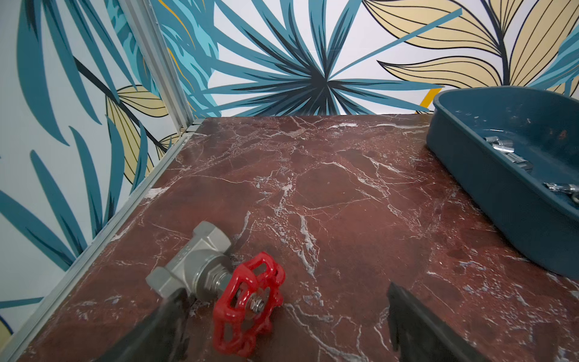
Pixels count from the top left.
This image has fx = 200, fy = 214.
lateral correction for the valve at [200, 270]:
Left
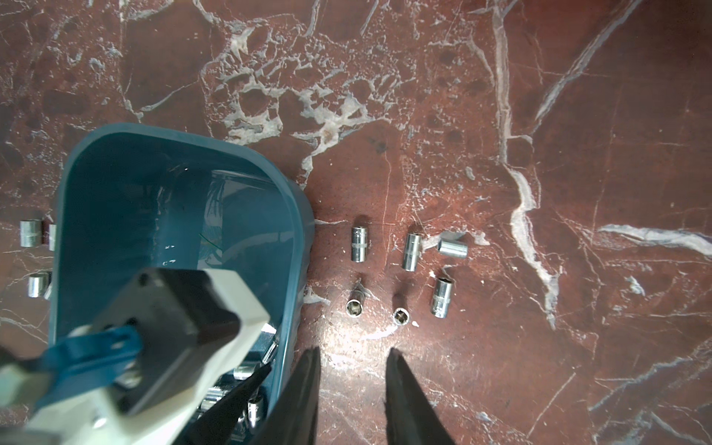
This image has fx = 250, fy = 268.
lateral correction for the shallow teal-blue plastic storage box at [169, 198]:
Left
